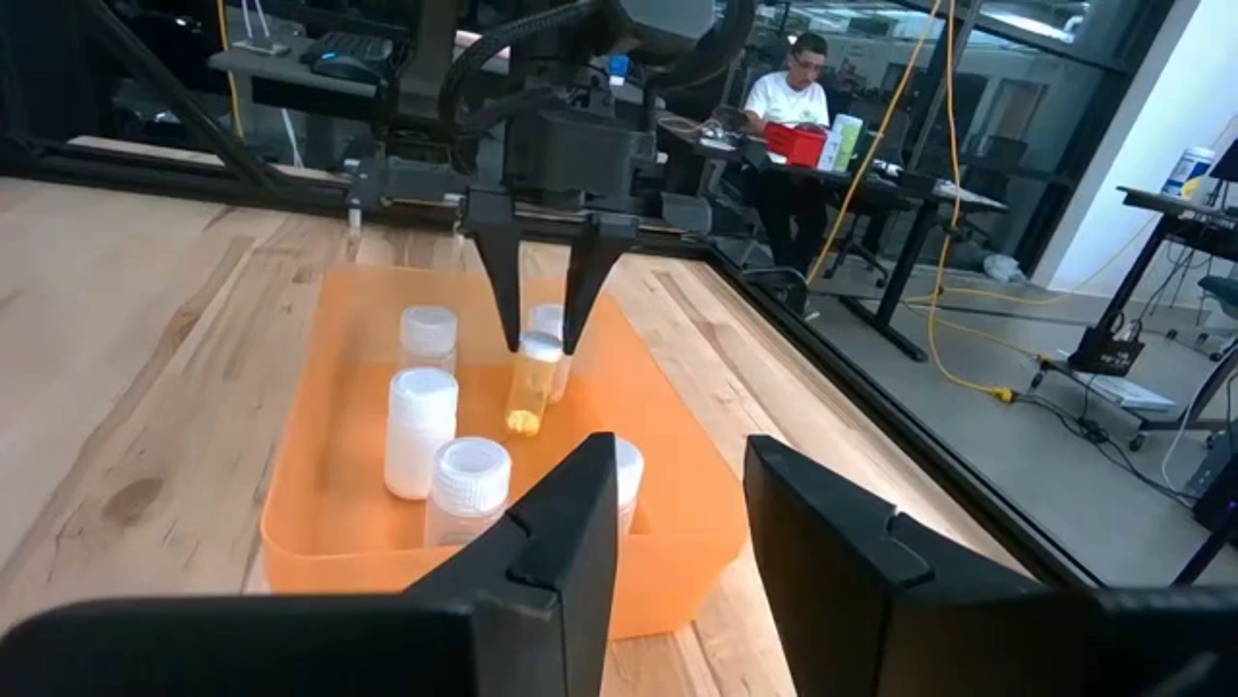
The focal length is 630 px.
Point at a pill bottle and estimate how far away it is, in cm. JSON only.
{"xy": [428, 322], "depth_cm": 36.3}
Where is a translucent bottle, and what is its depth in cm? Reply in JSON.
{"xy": [538, 355], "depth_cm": 36.5}
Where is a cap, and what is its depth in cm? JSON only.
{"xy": [629, 454], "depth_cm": 28.5}
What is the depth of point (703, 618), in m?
0.293
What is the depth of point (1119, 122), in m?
3.711
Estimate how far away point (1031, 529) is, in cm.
39.2
